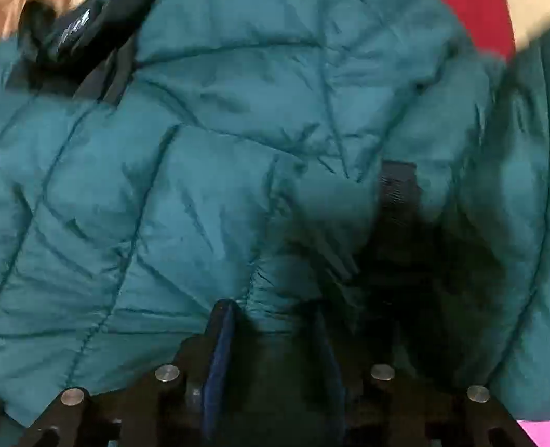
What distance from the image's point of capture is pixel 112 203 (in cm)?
12.3

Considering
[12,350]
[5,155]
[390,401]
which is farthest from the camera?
[5,155]

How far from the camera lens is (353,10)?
0.120 metres

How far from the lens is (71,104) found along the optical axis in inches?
5.32

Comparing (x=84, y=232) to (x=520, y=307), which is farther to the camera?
(x=84, y=232)

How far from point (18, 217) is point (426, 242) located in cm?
18.0

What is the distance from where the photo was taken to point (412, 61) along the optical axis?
11.6cm

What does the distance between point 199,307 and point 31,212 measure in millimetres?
98

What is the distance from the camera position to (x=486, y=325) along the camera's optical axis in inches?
3.12

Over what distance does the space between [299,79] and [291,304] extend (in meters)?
0.092

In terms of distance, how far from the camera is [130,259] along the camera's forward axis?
12.2 centimetres

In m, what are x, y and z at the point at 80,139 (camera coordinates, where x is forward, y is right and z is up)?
(0.130, -0.093, 0.041)

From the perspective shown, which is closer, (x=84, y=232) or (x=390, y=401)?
(x=390, y=401)

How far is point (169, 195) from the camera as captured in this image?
0.123 metres

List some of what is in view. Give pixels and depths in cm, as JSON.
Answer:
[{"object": "jacket", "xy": [189, 154], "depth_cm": 12.6}]

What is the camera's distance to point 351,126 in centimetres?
12.1

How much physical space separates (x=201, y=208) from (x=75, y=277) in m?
0.065

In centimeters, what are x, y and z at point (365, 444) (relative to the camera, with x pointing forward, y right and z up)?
(6.0, 2.2, -5.2)
